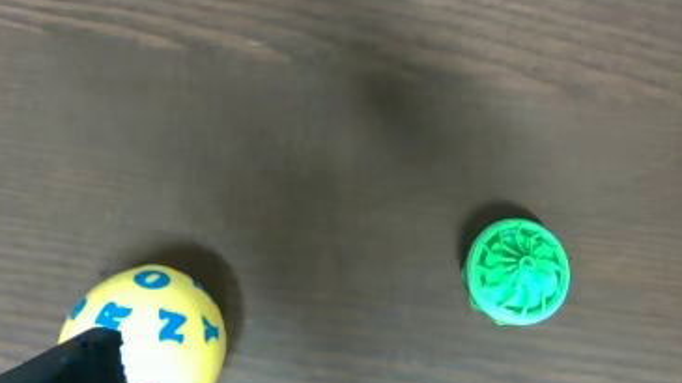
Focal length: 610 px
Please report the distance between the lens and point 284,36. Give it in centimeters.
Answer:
Depth: 35.7 centimeters.
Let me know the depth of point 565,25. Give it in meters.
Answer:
It's 0.368 meters away.
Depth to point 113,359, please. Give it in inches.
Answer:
3.9 inches.
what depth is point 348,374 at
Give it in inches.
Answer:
Around 12.0 inches.
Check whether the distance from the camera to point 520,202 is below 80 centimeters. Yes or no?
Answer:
Yes.
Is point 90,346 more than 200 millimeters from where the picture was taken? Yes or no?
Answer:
No.
